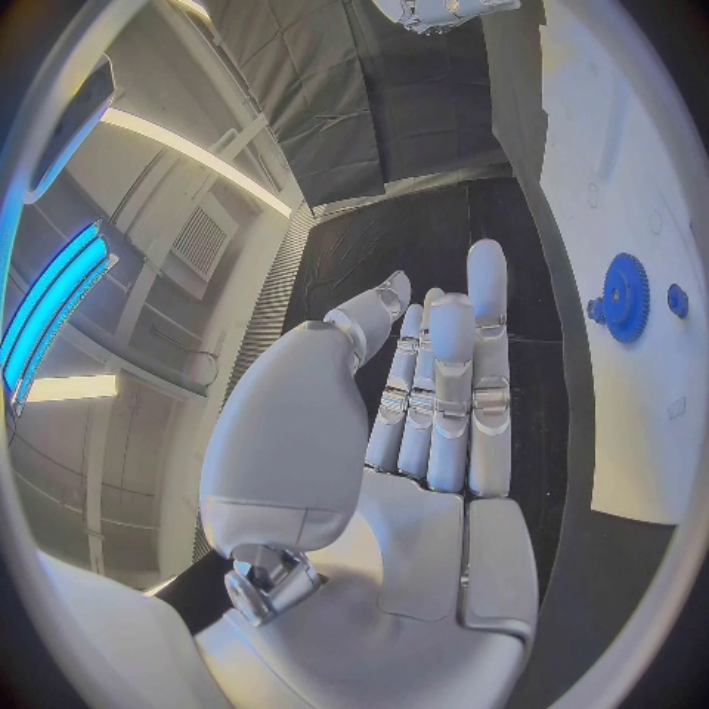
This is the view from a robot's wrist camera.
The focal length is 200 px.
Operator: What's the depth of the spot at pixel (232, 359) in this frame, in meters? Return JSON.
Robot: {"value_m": 1.282}
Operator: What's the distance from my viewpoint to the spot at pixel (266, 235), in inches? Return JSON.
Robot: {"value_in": 72.9}
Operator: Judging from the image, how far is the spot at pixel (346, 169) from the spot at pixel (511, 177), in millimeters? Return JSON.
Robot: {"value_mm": 1052}
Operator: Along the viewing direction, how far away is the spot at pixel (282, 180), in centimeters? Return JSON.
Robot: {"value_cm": 237.3}
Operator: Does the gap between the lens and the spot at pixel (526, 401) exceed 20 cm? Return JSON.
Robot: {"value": true}
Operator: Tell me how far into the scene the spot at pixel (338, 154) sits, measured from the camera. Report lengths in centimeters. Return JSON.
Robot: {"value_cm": 103.6}
